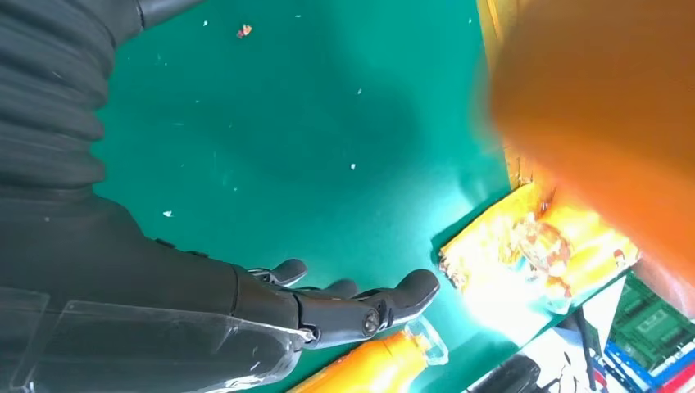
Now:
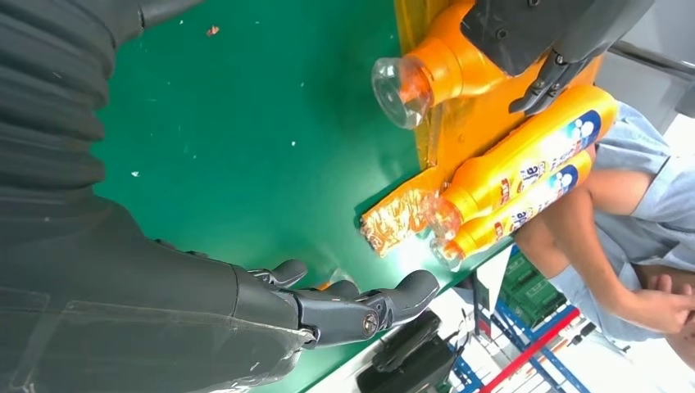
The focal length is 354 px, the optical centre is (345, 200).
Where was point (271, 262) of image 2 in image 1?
hidden
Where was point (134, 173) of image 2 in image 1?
[167, 213]
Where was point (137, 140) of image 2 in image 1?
[166, 173]
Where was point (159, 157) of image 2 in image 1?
[193, 192]
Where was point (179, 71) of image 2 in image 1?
[208, 86]
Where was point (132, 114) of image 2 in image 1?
[157, 142]
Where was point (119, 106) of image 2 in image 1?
[141, 133]
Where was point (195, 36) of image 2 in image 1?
[223, 39]
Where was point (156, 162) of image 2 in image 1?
[190, 198]
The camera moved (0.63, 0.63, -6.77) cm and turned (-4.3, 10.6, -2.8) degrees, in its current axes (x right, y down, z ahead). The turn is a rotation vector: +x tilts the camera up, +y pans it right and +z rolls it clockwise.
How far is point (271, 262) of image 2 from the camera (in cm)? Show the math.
In image 1: hidden, so can't triangulate
Depth by eye ≈ 42.3 cm
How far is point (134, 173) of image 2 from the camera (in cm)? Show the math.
In image 1: (167, 213)
Lens distortion: small
With the camera's turn undone = (167, 213) rotated by (4.3, -10.6, 2.8) degrees = (75, 175)
Parallax in x = 75 - 134 = -59 px
Pixels from centre = 75 - 345 = -270 px
Depth = (focal length · move right - pixels from centre · move ahead) / parallax = (354 · 0.63 - (-270) · (-6.77)) / (-59) = (223.02 - 1827.9) / (-59) = -1604.88 / (-59) = 27.2 cm
